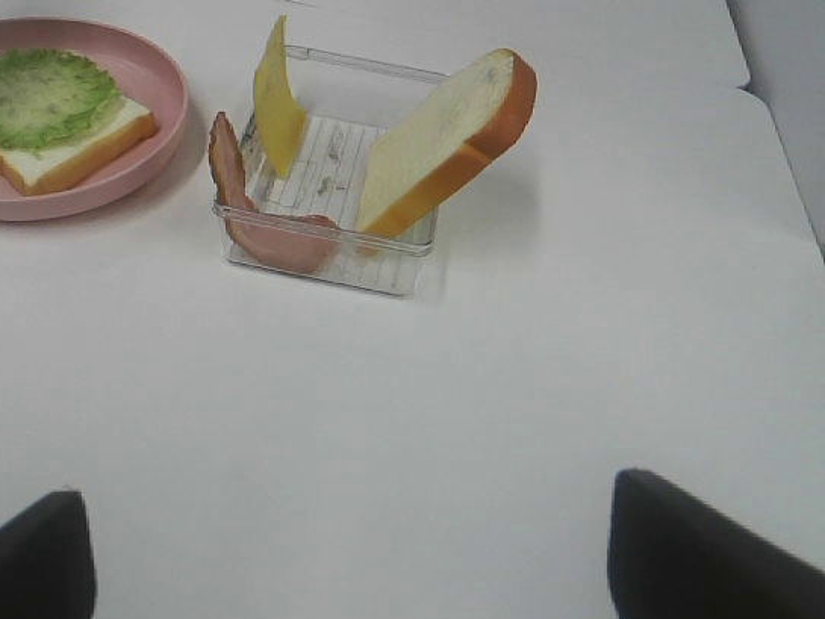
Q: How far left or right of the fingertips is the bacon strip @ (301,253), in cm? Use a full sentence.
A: The left/right displacement of the bacon strip @ (301,253) relative to the tool tip is 1.6 cm to the left.
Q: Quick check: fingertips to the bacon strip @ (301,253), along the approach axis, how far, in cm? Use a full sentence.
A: Counting only the direction the gripper points, the bacon strip @ (301,253) is ahead of the jaw tips by 35.1 cm.
